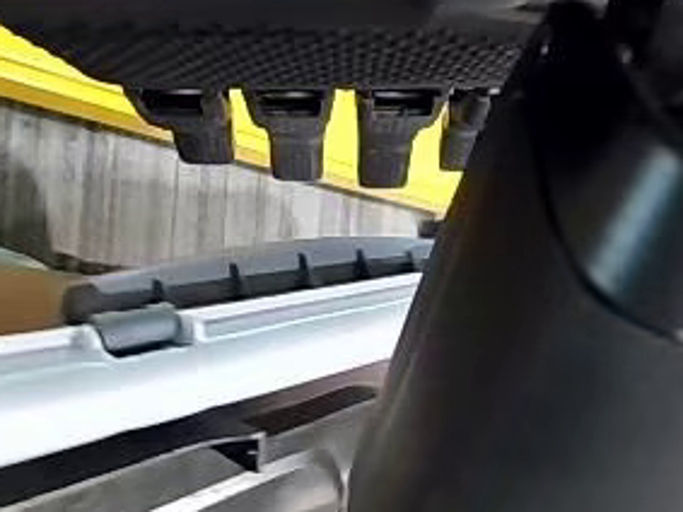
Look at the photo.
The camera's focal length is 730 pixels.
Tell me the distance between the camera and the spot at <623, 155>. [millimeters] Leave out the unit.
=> 62
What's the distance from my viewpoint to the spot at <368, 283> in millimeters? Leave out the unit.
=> 286
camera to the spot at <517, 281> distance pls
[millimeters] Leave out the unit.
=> 73
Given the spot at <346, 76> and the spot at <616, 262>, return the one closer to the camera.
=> spot at <616, 262>
